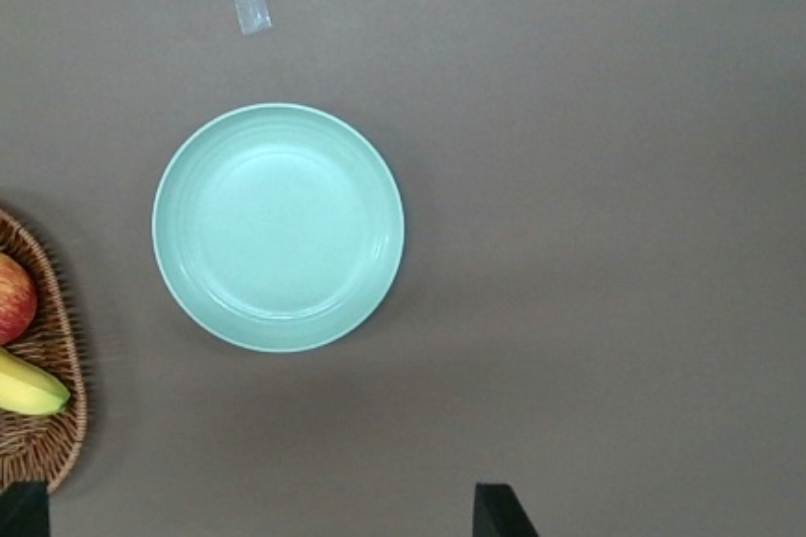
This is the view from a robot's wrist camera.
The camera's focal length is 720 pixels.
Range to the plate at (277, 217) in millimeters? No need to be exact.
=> approx. 582 mm
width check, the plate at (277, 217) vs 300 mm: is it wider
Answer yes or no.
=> no
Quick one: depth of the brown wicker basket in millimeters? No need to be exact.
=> approx. 617 mm
